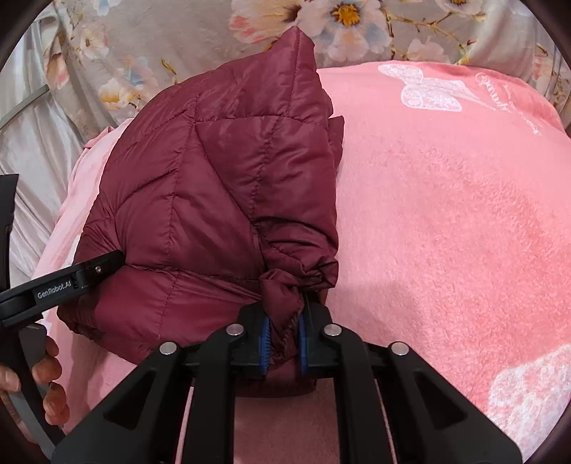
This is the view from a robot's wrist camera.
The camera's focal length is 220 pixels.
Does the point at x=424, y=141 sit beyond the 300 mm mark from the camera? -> nope
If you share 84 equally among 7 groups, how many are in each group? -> Each group gets 12.
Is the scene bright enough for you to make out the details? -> Yes, the scene is well lit and the stitching on the quilted fabric is easy to see.
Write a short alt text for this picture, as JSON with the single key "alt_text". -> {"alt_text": "A black gripper holding a folded maroon quilted garment over a pink patterned cover"}
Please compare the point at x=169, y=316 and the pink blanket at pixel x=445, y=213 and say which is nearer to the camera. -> point at x=169, y=316
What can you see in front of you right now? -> A folded, dark red quilted item is pinched by your black gripper on a pink surface with white patterns, with a floral fabric behind it.
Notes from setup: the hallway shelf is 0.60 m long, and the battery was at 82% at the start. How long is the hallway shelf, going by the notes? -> 0.60 m
